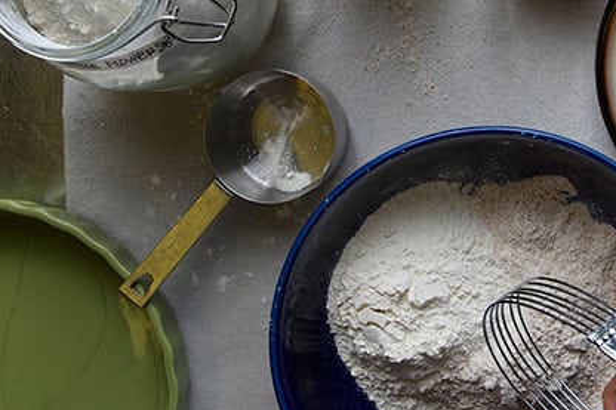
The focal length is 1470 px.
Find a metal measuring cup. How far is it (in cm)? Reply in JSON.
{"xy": [252, 159], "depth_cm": 96.1}
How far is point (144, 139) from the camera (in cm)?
98.3
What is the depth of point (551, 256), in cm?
92.4
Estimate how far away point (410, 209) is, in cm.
94.2
